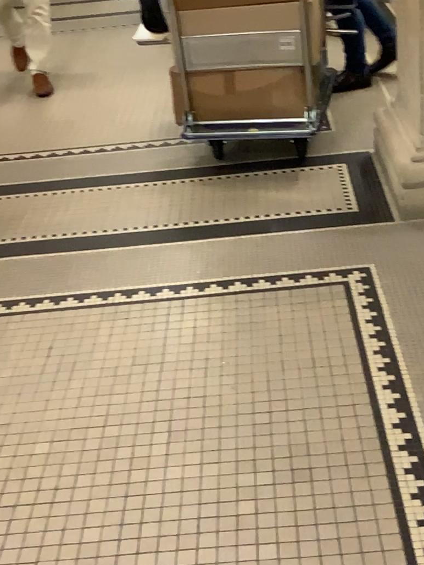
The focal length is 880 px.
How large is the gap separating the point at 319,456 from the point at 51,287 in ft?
4.23

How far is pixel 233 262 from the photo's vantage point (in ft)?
10.2

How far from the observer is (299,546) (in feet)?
6.42

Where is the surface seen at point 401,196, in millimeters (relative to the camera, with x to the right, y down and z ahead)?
(725, -327, 3311)

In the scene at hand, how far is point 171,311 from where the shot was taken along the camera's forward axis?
288cm

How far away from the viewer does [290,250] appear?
315 cm

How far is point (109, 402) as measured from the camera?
2492 mm

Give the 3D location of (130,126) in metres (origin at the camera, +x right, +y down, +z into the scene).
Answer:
(-0.42, -0.80, 4.47)

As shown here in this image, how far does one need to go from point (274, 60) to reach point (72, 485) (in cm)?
201

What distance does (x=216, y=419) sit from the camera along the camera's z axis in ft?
7.80

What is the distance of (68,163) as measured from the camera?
4.12m

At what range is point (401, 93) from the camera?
10.3 ft

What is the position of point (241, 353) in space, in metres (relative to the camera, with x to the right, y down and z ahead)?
(0.09, 0.21, 2.63)

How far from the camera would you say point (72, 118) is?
4.69m
